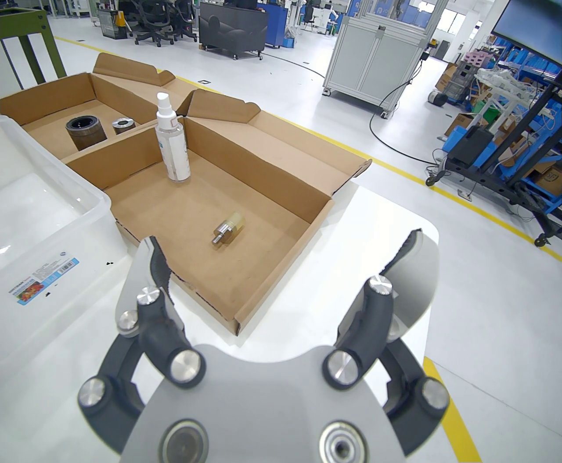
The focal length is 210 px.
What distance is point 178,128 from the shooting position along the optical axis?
31.7 cm

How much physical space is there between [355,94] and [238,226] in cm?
288.6

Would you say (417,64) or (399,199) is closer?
(399,199)

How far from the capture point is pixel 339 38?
2374 mm

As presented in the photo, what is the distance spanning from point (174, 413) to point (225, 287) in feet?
0.766

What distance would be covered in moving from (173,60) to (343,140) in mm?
2607

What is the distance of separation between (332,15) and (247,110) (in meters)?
7.906

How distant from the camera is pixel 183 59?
9.302 feet

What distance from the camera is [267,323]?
0.843ft

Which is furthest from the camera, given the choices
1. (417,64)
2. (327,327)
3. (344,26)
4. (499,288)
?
(344,26)

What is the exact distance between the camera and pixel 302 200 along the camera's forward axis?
35.4cm

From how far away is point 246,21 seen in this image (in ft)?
9.901

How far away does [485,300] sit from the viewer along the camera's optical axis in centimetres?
106.5

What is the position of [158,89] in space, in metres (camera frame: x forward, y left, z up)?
(0.578, 0.327, 0.379)

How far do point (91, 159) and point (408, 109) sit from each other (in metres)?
3.743

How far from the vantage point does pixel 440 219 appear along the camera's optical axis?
1.448 m

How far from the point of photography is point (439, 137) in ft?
7.996

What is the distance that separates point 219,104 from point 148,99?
0.484ft

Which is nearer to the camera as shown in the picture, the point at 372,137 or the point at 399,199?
the point at 399,199

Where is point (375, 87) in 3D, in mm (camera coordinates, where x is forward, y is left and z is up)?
(2355, -1178, 1579)

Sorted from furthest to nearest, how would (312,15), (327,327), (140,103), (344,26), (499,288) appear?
1. (312,15)
2. (344,26)
3. (499,288)
4. (140,103)
5. (327,327)

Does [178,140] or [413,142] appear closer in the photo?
[178,140]

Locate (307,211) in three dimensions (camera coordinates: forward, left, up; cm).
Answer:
(36.1, -5.6, 1.8)
